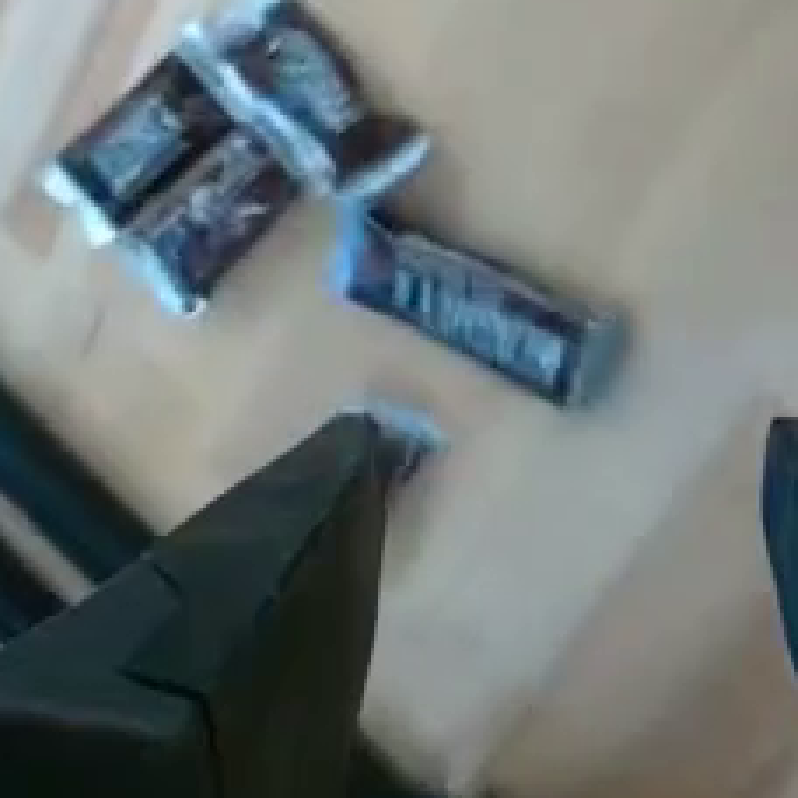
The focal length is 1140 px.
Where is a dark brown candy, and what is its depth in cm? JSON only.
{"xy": [551, 341], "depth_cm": 29.7}
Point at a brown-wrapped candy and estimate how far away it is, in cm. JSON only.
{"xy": [162, 127], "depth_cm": 34.0}
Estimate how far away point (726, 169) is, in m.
0.280
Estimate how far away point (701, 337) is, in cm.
29.0
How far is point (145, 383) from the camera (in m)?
0.382
